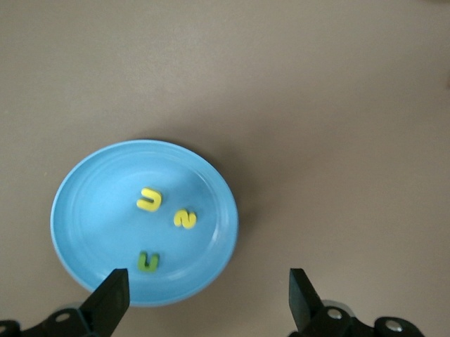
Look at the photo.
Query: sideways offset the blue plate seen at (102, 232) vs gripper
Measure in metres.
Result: 0.132 m to the left
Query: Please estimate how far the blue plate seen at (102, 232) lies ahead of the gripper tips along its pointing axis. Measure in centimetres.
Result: 14.2 cm
